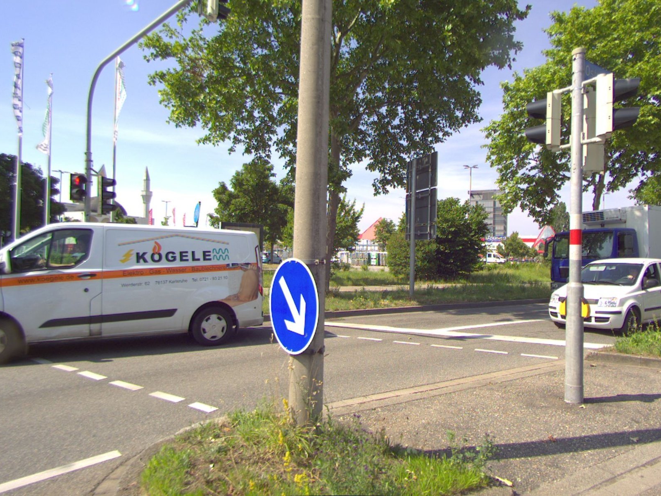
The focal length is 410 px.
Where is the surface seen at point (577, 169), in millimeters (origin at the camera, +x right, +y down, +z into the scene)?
(2529, -774, 4089)

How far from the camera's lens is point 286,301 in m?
10.6

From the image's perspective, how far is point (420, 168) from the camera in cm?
1450

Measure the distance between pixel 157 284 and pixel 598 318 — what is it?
319 inches

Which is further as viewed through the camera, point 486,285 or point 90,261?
point 486,285

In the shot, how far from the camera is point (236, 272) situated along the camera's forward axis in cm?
710

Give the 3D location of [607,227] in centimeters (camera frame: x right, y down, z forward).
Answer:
(906, -65, 1305)

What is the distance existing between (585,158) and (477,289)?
38.9ft

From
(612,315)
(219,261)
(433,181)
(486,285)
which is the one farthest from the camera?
(486,285)

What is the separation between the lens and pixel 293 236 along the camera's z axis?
71.3 ft

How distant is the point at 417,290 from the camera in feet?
47.8

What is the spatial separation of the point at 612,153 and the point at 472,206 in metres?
7.61

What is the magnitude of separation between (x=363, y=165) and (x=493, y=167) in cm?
980

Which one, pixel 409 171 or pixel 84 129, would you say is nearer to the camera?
pixel 84 129

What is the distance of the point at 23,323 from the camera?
222 inches

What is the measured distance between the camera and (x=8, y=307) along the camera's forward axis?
19.2ft

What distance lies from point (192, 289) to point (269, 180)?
20.5 meters

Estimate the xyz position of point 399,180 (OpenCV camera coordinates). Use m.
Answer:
(2.96, -2.74, 17.27)

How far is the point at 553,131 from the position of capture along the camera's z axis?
170 inches

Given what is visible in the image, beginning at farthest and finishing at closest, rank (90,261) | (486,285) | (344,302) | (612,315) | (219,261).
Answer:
(486,285)
(344,302)
(612,315)
(219,261)
(90,261)

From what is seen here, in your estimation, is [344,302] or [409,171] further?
[409,171]

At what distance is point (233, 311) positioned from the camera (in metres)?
7.00

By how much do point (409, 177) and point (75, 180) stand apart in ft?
33.2
